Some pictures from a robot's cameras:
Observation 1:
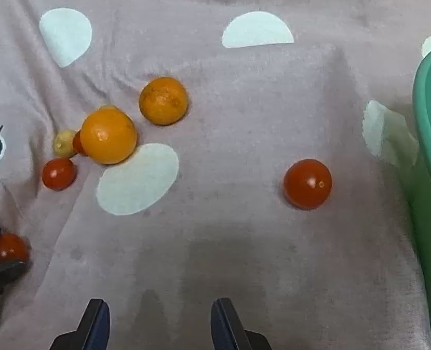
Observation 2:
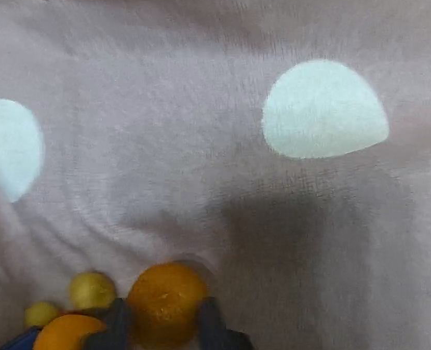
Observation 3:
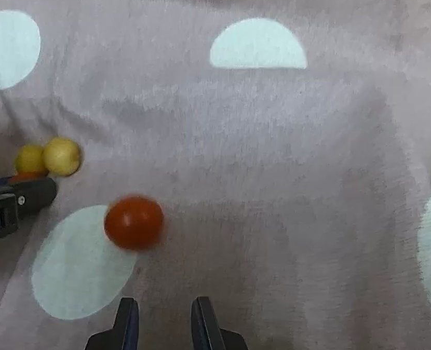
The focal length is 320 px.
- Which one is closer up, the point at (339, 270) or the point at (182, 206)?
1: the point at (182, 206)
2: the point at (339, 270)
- 2
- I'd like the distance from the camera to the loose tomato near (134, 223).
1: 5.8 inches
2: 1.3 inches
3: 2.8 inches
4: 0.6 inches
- 1
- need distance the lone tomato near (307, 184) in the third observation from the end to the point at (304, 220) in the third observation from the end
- 0.8 inches
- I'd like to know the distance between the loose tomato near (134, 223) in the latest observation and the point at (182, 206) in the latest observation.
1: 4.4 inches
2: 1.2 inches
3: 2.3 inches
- 2
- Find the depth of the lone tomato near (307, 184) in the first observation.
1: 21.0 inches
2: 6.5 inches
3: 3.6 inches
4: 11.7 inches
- 2
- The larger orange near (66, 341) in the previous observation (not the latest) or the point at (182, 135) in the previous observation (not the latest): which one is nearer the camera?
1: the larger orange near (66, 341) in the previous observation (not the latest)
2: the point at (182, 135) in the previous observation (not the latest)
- 1
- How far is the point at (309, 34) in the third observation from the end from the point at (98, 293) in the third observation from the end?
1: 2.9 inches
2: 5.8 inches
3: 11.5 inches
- 3
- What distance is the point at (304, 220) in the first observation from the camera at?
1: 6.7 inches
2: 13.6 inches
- 1
